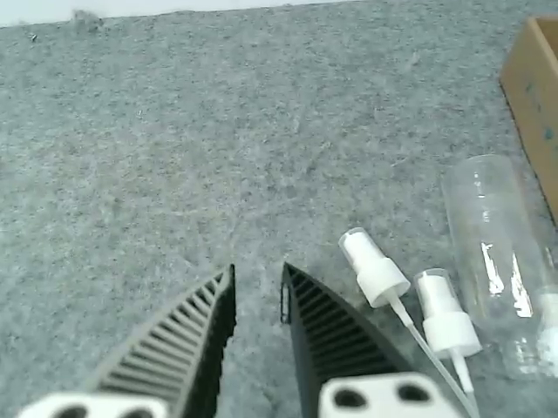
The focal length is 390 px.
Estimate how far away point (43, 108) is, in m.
0.282
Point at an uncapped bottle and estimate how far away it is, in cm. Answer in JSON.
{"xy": [501, 252], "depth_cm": 19.0}
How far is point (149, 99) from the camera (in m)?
0.278
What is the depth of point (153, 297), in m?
0.204
